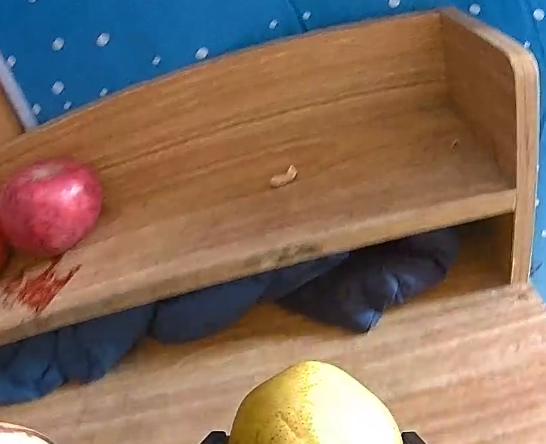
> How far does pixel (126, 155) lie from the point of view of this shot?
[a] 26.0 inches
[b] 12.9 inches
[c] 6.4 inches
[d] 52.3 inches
[b] 12.9 inches
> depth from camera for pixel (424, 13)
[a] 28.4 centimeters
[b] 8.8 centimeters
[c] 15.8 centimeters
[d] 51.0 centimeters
[a] 28.4 centimeters
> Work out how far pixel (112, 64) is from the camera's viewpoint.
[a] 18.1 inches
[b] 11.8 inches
[b] 11.8 inches
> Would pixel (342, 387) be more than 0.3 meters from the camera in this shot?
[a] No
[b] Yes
[a] No
